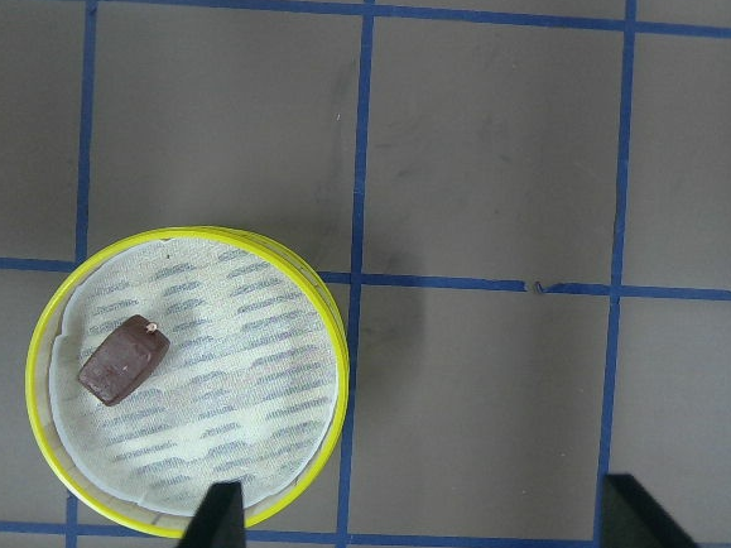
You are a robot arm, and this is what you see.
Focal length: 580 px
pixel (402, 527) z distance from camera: 54 cm
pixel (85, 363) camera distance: 44 cm
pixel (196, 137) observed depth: 52 cm
